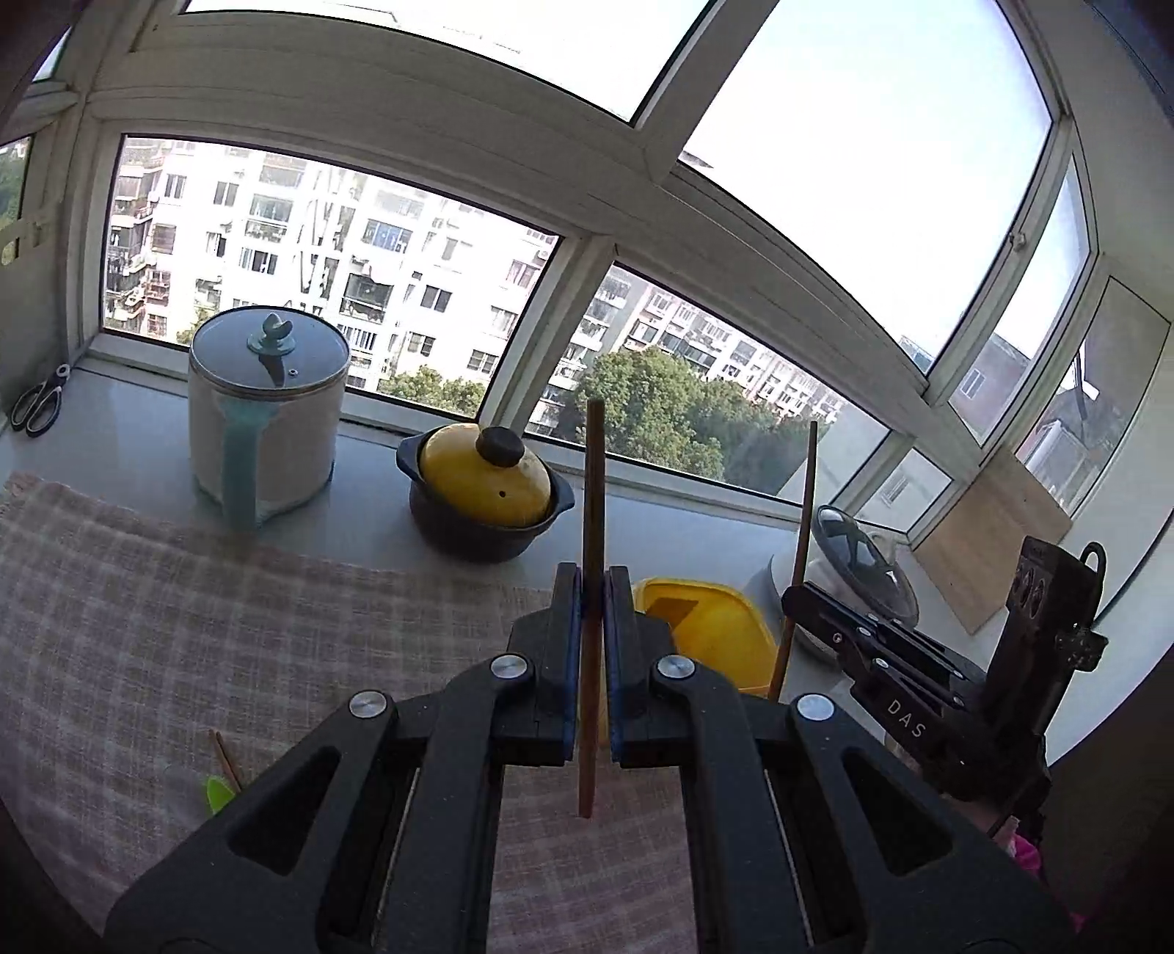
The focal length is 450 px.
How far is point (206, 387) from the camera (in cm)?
26.8
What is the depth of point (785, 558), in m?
0.675
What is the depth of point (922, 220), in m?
0.582
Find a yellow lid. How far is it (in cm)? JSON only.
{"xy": [483, 472], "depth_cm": 43.6}
